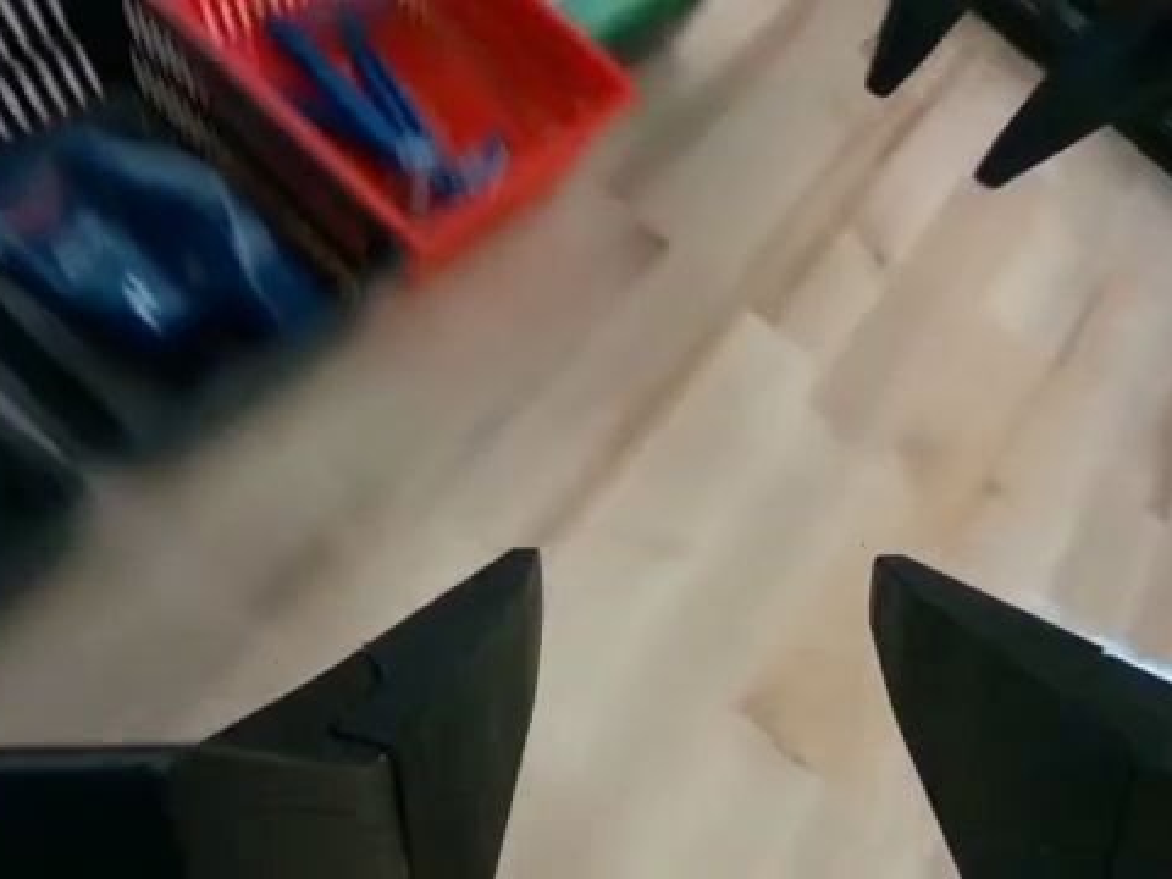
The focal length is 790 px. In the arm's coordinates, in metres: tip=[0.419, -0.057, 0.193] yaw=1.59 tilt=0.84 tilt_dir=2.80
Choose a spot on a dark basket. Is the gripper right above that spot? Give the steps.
Dark basket: at (81, 269)
Going straight down, the gripper lands at: (474, 709)
Offset right in the picture ≈ -0.140 m
Offset up in the picture ≈ 0.127 m
Picture right, in the arm's axes = (cos(yaw), sin(yaw)) = (cos(1.59), sin(1.59)) = (-0.019, 1.000)
Picture up, in the arm's axes = (-sin(yaw), cos(yaw)) = (-1.000, -0.019)
Move = offset right * picture right + offset up * picture up = -0.140 * (-0.019, 1.000) + 0.127 * (-1.000, -0.019) = (-0.124, -0.142) m
Goal = tip + move = (0.419, -0.057) + (-0.124, -0.142) = (0.295, -0.199) m
Length of the move = sqrt((-0.124)^2 + (-0.142)^2) = 0.189 m
Lined up (within 0.02 m)? 0.189 >= 0.02, so no
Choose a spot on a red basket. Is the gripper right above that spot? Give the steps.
Red basket: at (421, 111)
Going straight down, the gripper lands at: (474, 709)
Offset right in the picture ≈ -0.045 m
Offset up in the picture ≈ 0.235 m
Picture right, in the arm's axes = (cos(yaw), sin(yaw)) = (cos(1.59), sin(1.59)) = (-0.019, 1.000)
Picture up, in the arm's axes = (-sin(yaw), cos(yaw)) = (-1.000, -0.019)
Move = offset right * picture right + offset up * picture up = -0.045 * (-0.019, 1.000) + 0.235 * (-1.000, -0.019) = (-0.234, -0.049) m
Goal = tip + move = (0.419, -0.057) + (-0.234, -0.049) = (0.185, -0.106) m
Length of the move = sqrt((-0.234)^2 + (-0.049)^2) = 0.239 m
Lined up (within 0.02 m)? 0.239 >= 0.02, so no
